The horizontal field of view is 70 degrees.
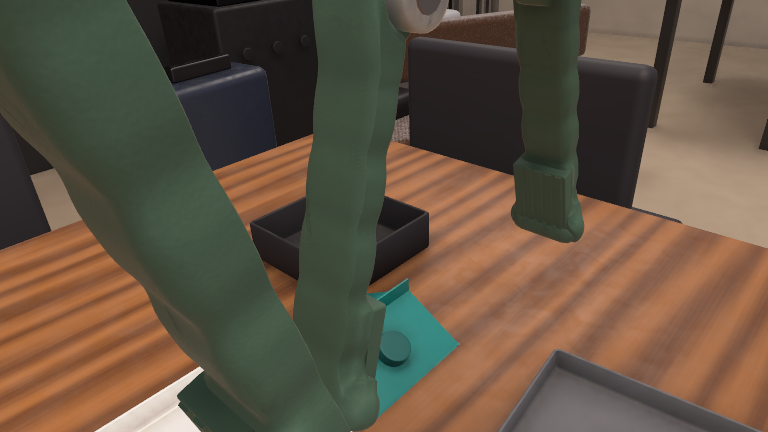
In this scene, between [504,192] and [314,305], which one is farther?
[504,192]

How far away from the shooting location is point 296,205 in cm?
71.4

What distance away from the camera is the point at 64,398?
1.623ft

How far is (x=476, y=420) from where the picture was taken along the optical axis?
0.454 metres

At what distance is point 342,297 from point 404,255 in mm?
512

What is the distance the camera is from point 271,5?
271.0cm

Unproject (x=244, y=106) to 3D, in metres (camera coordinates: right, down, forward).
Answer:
(-0.564, -0.443, 2.201)

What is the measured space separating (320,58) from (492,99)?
0.900 m

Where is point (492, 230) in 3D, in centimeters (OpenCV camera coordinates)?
(14.5, 1.9, 72.5)

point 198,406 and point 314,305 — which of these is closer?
point 198,406

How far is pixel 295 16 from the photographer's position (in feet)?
9.299

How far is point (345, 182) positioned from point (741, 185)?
279.8cm

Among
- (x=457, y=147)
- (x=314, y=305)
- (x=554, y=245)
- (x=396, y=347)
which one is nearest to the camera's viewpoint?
(x=314, y=305)

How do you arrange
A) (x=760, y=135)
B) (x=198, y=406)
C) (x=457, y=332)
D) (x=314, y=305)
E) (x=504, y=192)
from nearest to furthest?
(x=198, y=406) → (x=314, y=305) → (x=457, y=332) → (x=504, y=192) → (x=760, y=135)

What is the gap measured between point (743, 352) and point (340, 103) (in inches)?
20.94

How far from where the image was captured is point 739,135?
2.951 metres

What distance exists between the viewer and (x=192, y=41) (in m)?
2.718

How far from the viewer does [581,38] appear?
107.22 inches

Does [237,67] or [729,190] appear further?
[729,190]

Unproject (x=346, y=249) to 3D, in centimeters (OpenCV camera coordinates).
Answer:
(-1.0, 0.9, 14.4)

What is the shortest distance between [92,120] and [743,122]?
375.5cm

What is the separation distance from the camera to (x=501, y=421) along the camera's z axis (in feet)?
1.483

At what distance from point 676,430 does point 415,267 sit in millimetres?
316
